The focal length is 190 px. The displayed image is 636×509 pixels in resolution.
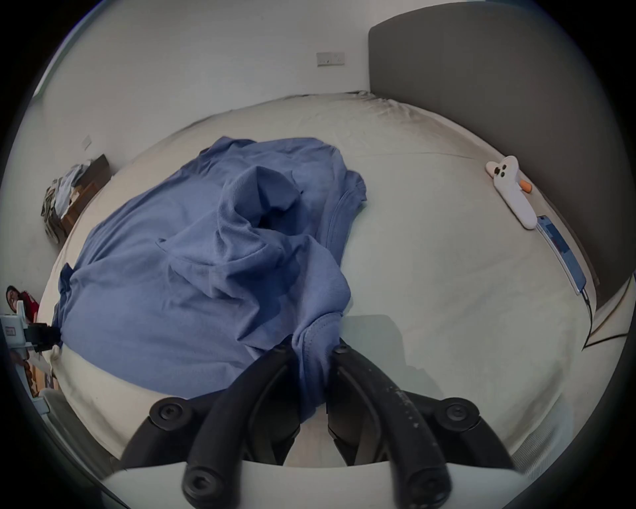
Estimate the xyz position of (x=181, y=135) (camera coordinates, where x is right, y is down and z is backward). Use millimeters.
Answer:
(-771, -674, -727)

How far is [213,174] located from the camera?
24.6 cm

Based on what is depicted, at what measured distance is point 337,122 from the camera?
15.55 inches

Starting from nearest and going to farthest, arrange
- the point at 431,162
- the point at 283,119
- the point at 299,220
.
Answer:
the point at 299,220, the point at 431,162, the point at 283,119

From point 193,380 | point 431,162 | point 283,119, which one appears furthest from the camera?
point 283,119

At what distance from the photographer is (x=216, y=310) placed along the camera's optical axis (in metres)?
0.130

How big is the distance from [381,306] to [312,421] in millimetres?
90

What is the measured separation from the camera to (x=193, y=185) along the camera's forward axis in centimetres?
24.2

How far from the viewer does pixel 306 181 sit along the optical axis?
0.687ft

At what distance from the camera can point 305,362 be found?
84 millimetres

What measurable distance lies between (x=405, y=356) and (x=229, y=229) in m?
0.152

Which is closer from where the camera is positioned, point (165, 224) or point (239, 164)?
point (165, 224)

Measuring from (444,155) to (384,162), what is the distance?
0.475ft

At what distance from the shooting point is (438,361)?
0.320ft

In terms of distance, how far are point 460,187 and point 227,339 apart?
32.2 cm

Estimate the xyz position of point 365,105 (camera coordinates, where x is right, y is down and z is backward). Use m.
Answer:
(0.185, -0.585, -0.566)

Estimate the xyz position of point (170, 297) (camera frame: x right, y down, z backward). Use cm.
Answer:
(-13.8, 3.9, -13.7)

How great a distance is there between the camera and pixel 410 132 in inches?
13.29

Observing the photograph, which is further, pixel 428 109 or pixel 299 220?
pixel 428 109

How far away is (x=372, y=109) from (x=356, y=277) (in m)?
0.659

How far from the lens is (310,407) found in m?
0.081

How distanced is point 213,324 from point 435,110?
0.826 metres

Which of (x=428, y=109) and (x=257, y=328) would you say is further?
(x=428, y=109)
